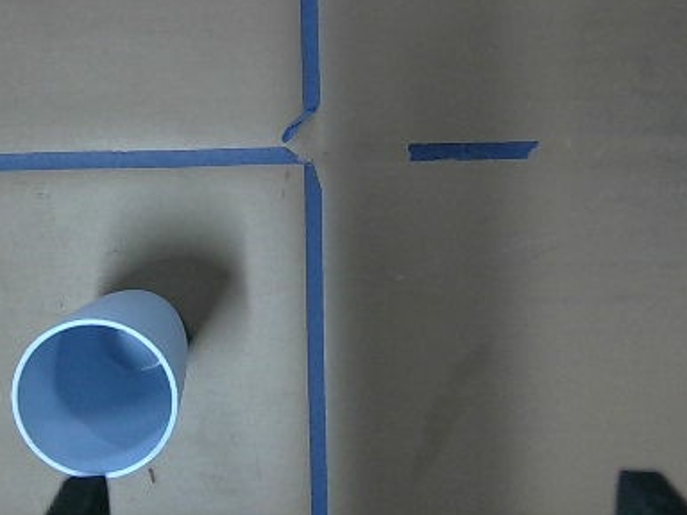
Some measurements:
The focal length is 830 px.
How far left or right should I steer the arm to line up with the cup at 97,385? 0.130 m to the left
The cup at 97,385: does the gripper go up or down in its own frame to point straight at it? down
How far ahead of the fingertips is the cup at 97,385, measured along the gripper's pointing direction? 0.304 m
